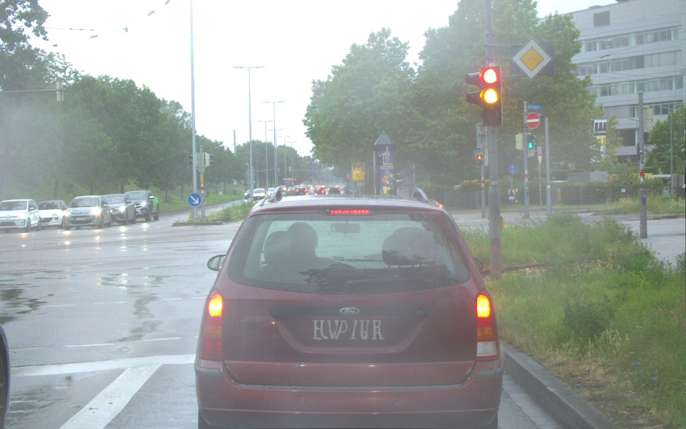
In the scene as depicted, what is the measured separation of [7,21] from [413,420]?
63607 mm

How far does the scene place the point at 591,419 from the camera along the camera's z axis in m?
7.55

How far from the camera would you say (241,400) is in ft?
19.9

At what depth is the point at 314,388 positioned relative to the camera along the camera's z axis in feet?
20.0

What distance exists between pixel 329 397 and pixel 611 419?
2175mm

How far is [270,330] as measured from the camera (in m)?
6.15

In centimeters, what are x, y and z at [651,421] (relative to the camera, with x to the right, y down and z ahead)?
(186, 126, 734)

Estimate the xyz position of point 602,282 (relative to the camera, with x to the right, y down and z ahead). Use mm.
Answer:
(3002, 829, 14023)

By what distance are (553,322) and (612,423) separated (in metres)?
4.00

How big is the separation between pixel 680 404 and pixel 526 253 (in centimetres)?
1277

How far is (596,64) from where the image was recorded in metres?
7.17

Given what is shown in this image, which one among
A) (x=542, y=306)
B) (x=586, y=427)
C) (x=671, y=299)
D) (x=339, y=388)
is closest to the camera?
(x=339, y=388)

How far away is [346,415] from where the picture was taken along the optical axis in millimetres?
6002

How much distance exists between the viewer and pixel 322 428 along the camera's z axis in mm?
6024

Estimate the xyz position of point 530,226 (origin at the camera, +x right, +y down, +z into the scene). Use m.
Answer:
(3.71, 0.32, 23.94)

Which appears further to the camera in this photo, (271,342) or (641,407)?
(641,407)

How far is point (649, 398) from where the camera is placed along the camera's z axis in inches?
315

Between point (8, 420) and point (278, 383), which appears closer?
point (278, 383)

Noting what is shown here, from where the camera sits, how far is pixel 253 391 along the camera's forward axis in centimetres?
610

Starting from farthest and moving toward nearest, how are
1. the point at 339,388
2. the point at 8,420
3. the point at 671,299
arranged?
the point at 671,299 → the point at 8,420 → the point at 339,388

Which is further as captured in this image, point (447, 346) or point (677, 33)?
point (677, 33)

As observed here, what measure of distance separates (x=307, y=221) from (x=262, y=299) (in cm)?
47

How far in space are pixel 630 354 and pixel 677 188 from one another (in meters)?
2.35
